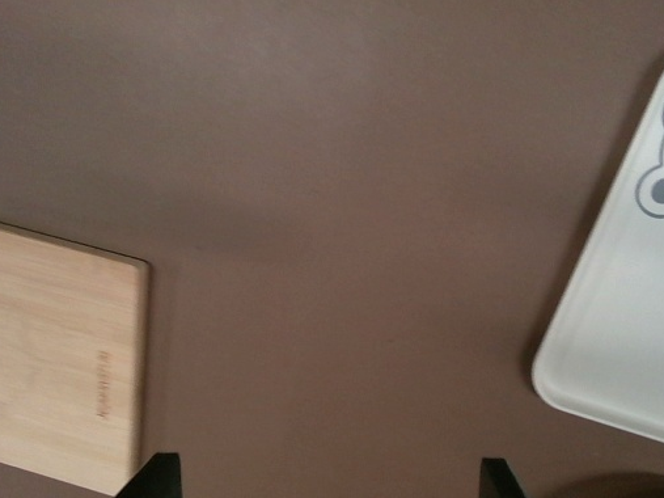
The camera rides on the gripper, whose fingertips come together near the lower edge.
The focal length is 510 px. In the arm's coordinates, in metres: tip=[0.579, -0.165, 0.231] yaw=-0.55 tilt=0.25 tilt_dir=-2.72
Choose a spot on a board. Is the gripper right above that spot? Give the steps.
Board: pixel (42, 313)
Where the gripper would land: (393, 286)
Offset right in the picture ≈ -0.297 m
Offset up in the picture ≈ -0.028 m
Picture right, in the arm's axes = (cos(yaw), sin(yaw)) = (cos(-0.55), sin(-0.55)) = (0.853, -0.523)
Picture up, in the arm's axes = (-sin(yaw), cos(yaw)) = (0.523, 0.853)
Move = offset right × picture right + offset up × picture up = -0.297 × (0.853, -0.523) + (-0.028) × (0.523, 0.853) = (-0.268, 0.131) m
Target = tip + move = (0.579, -0.165) + (-0.268, 0.131) = (0.311, -0.034) m
Distance to move = √((-0.268)² + 0.131²) = 0.298 m
Lined up (within 0.02 m)? 0.298 ≥ 0.02, so no
